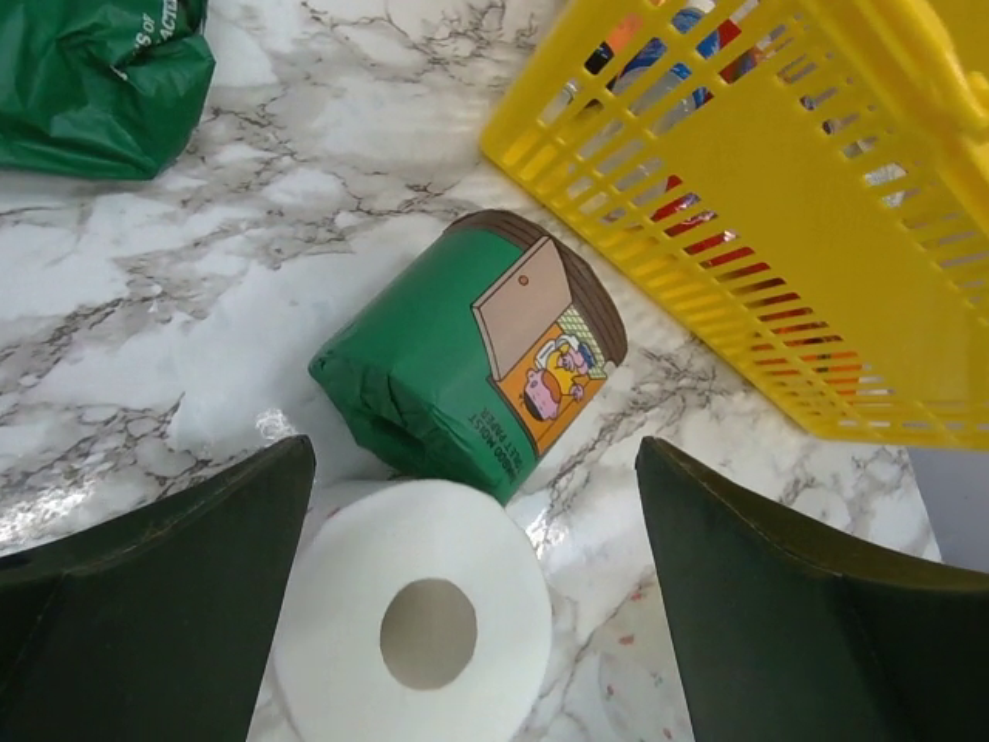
[request] The green snack bag at (104, 81) left or right of gripper?
[reply] left
[request] Which way should the gripper move sideways to get away from the white roll at (418, 622), left or right?
[reply] right
[request] Would a person carrying the green-wrapped paper towel roll at (465, 370) over to the green snack bag at (104, 81) have to move it toward the right or the left side of the photo?
[reply] left
[request] As seen in the frame, should the green-wrapped paper towel roll at (465, 370) be carried up or down to reach the green snack bag at (104, 81)?
[reply] up
[request] Compared with the green snack bag at (104, 81), is the white roll at (418, 622) down or up in the picture?
[reply] down
